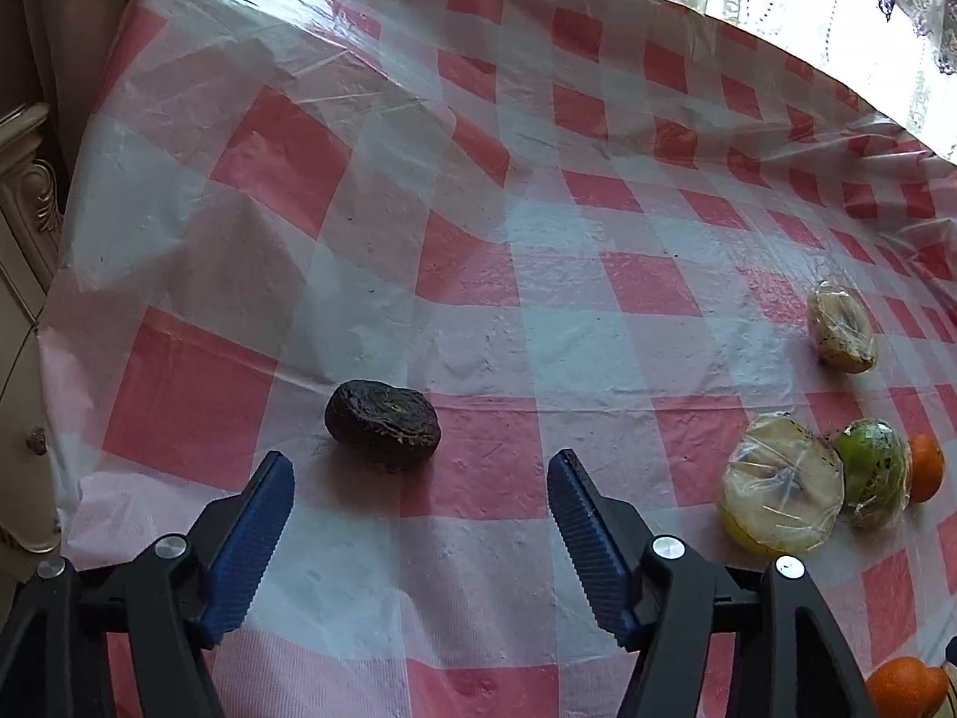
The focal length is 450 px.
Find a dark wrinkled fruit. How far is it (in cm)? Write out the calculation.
Position in the image: (382, 424)
Endpoints: (330, 395), (437, 446)
Size in pixels = √((437 − 330)² + (446 − 395)²) = 119 px
Physical size ≈ 4.2 cm
Depth = focal length × physical size / size in pixels = 450 × 4.2 / 119 = 15.9 cm
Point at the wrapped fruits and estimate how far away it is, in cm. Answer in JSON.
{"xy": [781, 492], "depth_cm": 12.3}
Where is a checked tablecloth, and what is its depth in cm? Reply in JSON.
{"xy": [492, 228], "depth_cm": 26.8}
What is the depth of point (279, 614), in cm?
11.2
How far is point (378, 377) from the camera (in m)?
0.190
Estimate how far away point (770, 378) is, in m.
0.194
